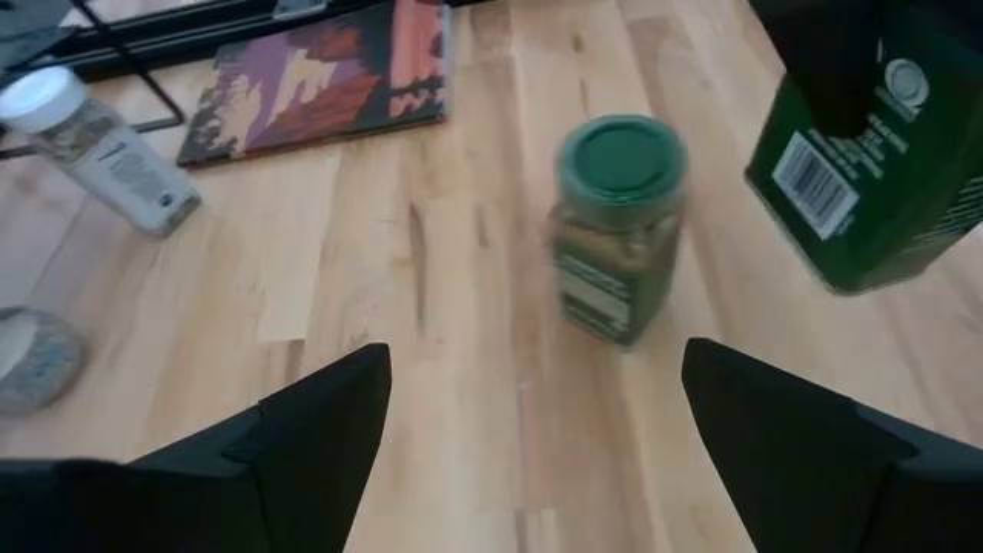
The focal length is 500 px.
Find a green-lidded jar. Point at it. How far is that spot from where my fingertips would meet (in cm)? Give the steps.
Where the fingertips would meet: pixel (541, 368), depth: about 11.0 cm
Green-lidded jar: pixel (615, 223), depth: about 17.9 cm
Ahead = object depth - fingertip depth = 17.9 - 11.0 = 6.9 cm
Right of the fingertips: about 3.3 cm
Down from the fingertips: about -4.0 cm
Straight-line distance = sqrt(ahead^2 + right^2 + down^2) = sqrt(6.9^2 + 3.3^2 + (-4.0)^2) = 8.6 cm
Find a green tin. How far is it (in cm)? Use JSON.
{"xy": [853, 171], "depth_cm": 12.6}
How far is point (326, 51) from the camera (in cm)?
42.4
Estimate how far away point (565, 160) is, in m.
0.182
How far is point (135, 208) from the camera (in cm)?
32.7
